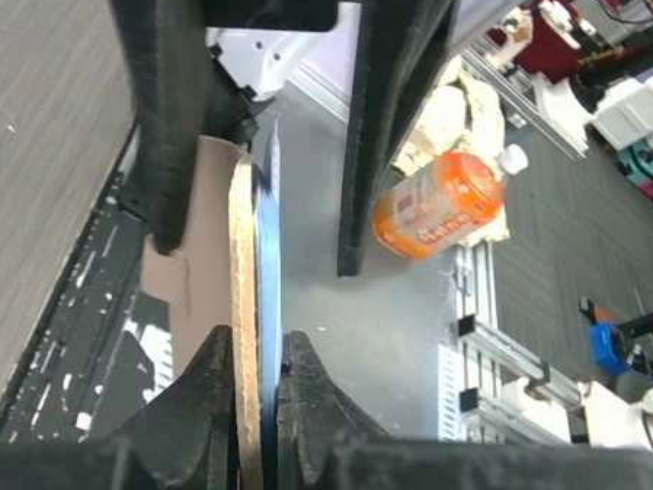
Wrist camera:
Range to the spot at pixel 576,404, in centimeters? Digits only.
97.9

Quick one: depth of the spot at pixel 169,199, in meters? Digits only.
0.141

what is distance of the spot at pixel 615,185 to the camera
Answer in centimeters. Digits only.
457.5

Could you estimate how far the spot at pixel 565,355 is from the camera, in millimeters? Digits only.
2929

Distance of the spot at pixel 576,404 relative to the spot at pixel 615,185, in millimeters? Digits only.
3996

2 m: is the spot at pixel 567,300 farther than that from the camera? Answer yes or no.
yes

